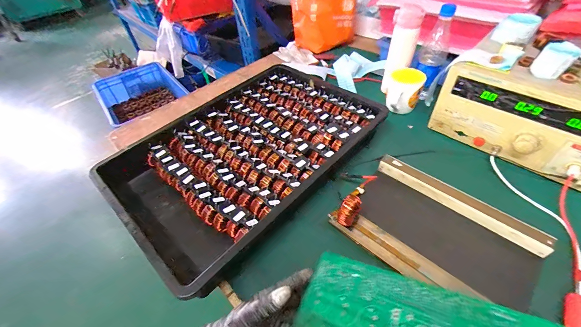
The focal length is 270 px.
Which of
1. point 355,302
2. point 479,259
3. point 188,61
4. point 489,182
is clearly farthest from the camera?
point 188,61

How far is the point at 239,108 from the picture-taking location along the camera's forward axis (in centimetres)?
67.6

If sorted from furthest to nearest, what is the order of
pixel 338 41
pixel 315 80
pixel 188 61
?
pixel 188 61 → pixel 338 41 → pixel 315 80

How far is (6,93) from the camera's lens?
196.3 cm

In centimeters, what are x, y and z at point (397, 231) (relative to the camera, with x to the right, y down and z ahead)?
(20.0, 12.7, 49.9)

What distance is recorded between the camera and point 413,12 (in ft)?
2.090

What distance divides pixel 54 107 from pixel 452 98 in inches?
103.67

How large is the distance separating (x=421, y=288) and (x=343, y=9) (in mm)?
903

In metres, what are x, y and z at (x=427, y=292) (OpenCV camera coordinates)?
(0.162, 0.153, 0.315)

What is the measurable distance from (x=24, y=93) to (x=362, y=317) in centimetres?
276.7

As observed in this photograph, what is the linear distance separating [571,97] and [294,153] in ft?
1.632

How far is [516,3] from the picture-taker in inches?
26.58

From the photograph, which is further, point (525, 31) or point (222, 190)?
point (525, 31)

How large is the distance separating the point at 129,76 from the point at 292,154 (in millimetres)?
1610

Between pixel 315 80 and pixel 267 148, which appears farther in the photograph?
pixel 315 80

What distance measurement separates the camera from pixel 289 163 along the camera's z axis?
548 millimetres

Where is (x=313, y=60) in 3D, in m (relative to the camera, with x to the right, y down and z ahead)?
(0.079, -0.354, 0.914)

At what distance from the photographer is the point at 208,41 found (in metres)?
1.304

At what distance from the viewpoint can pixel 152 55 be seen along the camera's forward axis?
5.986 feet

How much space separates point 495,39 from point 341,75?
0.385 m

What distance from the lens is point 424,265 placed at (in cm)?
44.1

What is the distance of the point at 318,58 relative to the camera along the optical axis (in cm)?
92.9

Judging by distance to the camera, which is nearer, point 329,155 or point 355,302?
point 355,302
